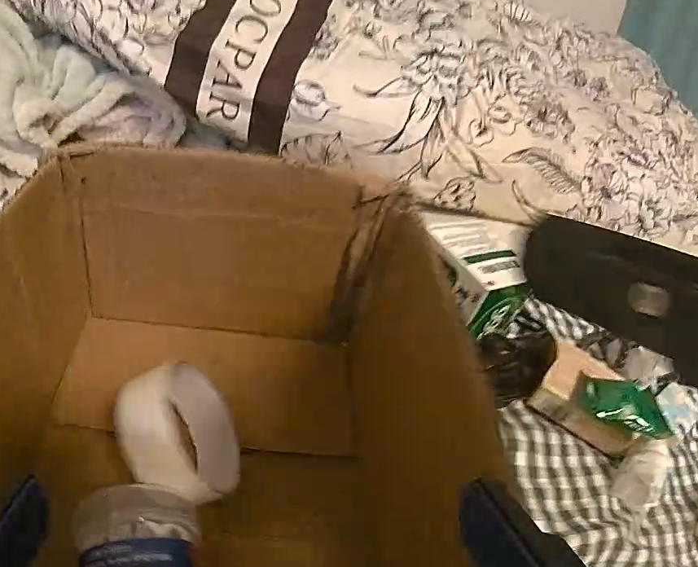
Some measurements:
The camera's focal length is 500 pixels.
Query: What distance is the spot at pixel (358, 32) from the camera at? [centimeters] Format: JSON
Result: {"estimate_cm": 51.6}
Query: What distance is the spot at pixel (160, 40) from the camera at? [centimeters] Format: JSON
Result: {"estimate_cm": 45.6}
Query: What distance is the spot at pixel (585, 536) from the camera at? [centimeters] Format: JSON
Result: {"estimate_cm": 30.2}
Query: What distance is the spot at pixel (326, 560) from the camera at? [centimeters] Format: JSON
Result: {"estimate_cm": 25.7}
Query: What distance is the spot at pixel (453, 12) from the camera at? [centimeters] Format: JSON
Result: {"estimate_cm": 64.3}
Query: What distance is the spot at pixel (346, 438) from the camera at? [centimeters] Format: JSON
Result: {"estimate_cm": 32.7}
